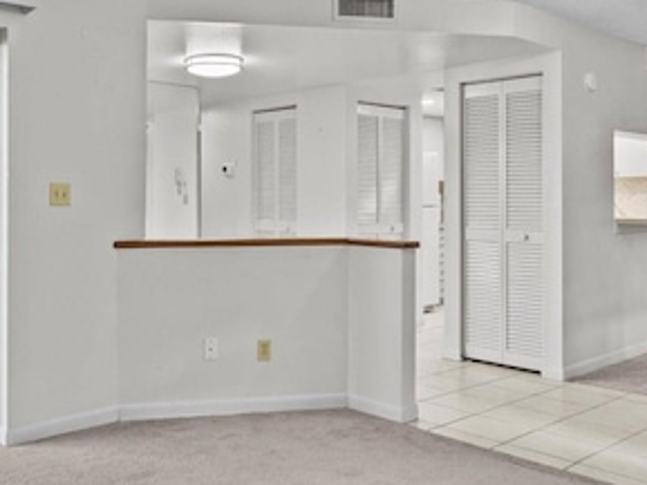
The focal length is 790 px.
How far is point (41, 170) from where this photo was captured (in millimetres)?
3660

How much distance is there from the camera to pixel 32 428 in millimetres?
3683

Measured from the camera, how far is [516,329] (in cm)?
589

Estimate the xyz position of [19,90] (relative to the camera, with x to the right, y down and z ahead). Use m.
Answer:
(-1.45, -0.73, 3.54)

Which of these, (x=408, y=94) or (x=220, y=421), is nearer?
(x=220, y=421)

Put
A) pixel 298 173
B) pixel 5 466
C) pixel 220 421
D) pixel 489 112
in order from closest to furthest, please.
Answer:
pixel 5 466, pixel 220 421, pixel 489 112, pixel 298 173

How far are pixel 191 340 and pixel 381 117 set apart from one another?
147 inches

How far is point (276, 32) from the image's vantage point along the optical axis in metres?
4.55

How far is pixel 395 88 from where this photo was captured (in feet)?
23.4

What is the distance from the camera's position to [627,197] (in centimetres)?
697

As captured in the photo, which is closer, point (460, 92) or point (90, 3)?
point (90, 3)

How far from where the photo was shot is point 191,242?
430 centimetres

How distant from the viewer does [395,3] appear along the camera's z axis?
15.3 feet

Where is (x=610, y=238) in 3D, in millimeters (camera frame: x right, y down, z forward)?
(2012, -47, 6149)

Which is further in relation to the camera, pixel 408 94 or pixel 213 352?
pixel 408 94

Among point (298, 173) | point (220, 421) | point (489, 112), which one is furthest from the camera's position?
point (298, 173)

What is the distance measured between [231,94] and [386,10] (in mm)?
3061

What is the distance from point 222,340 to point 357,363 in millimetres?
799

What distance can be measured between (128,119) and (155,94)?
353cm

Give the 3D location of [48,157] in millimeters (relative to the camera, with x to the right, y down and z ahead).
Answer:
(-1353, -419, 3687)

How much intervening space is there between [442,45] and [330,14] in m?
0.98

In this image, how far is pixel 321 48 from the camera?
5169mm

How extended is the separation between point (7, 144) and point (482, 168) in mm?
3612
